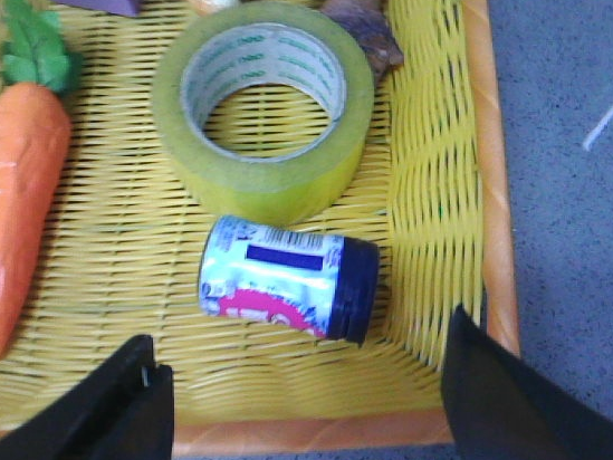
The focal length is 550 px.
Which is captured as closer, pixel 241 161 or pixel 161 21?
pixel 241 161

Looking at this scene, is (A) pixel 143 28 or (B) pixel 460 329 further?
(A) pixel 143 28

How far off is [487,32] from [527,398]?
0.226 metres

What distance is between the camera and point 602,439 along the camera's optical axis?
7.3 centimetres

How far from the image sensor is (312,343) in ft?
0.887

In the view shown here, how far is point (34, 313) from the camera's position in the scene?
27.8 cm

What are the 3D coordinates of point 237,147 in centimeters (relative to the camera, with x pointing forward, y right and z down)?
(31.8, -4.0, -4.8)

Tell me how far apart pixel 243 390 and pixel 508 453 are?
0.551 ft

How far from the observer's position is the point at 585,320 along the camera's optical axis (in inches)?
11.45

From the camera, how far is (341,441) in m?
0.210

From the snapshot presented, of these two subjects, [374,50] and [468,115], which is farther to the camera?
[374,50]

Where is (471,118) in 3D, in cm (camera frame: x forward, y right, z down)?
(26.1, 7.8, -5.2)

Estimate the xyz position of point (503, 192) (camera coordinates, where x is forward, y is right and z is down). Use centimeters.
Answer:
(24.3, 8.6, -1.6)

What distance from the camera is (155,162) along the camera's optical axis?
31.6 centimetres

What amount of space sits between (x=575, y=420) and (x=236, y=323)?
212 mm

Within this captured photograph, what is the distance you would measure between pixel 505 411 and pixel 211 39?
24.7 centimetres

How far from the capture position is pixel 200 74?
0.939 feet

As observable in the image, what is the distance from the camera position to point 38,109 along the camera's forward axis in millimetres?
285

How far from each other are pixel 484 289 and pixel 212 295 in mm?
116

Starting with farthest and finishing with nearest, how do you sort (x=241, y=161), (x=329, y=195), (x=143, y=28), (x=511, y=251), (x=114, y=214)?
(x=143, y=28) > (x=114, y=214) > (x=329, y=195) > (x=241, y=161) > (x=511, y=251)

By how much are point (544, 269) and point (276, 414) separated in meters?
0.168

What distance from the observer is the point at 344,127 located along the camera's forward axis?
26.5 cm

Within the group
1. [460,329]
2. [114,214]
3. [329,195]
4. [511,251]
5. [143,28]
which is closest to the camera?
[460,329]
